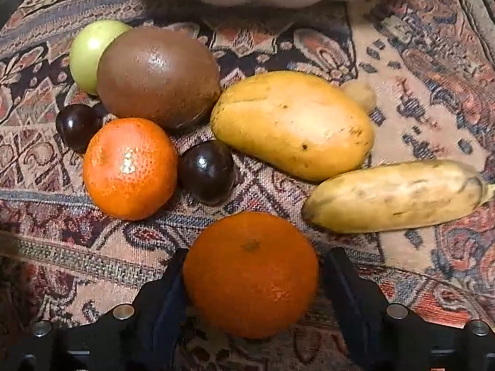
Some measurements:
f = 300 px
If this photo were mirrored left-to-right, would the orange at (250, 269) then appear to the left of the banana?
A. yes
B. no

B

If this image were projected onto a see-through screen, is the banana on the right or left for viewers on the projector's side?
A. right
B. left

A

